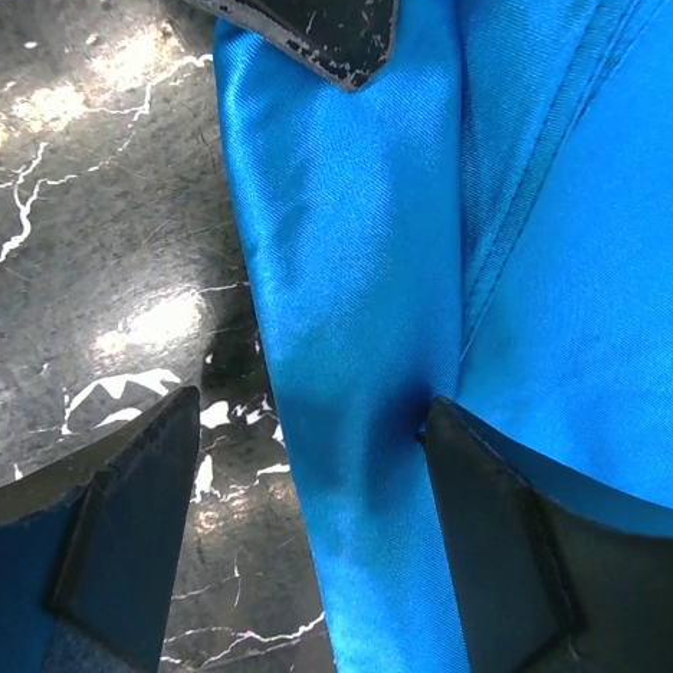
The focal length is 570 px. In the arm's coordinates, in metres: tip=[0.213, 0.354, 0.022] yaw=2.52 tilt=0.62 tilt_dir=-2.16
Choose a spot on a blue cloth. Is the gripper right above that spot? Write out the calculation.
Blue cloth: at (515, 227)
Going straight down, the gripper lands at: (305, 407)
Error right in the picture ≈ 0.053 m
Error up in the picture ≈ 0.046 m
Picture right, in the arm's axes = (cos(yaw), sin(yaw)) = (cos(2.52), sin(2.52)) = (-0.813, 0.582)
Picture up, in the arm's axes = (-sin(yaw), cos(yaw)) = (-0.582, -0.813)
Move = error right × picture right + error up × picture up = 0.053 × (-0.813, 0.582) + 0.046 × (-0.582, -0.813) = (-0.070, -0.007) m
Target = tip + move = (0.213, 0.354) + (-0.070, -0.007) = (0.143, 0.347) m
Distance to move = √((-0.070)² + (-0.007)²) = 0.070 m
Lined up (within 0.02 m)? 0.070 ≥ 0.02, so no
